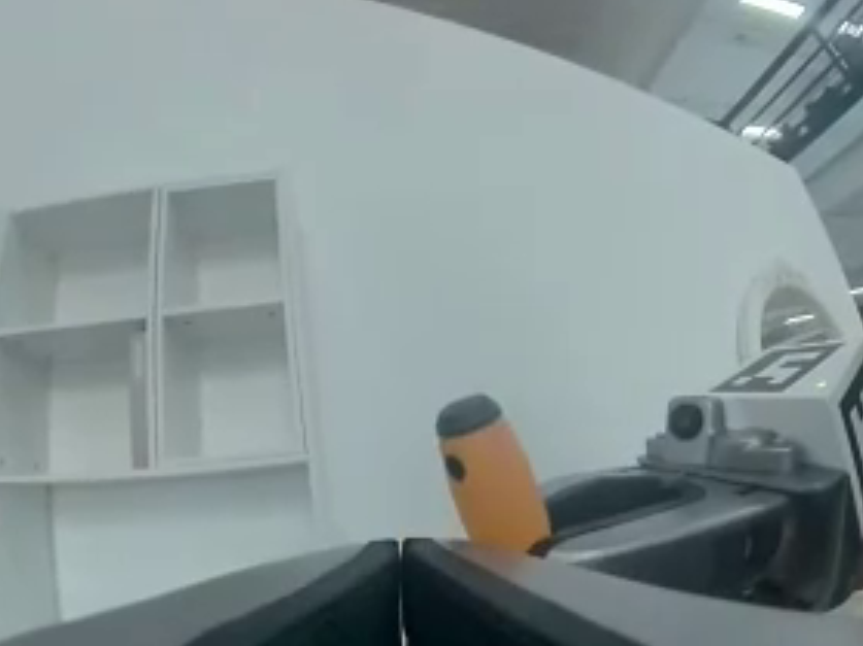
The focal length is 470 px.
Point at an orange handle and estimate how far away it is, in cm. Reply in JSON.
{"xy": [493, 483], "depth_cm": 13.6}
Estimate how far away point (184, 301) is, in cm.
107.3
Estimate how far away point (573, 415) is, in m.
1.172
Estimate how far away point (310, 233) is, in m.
1.282
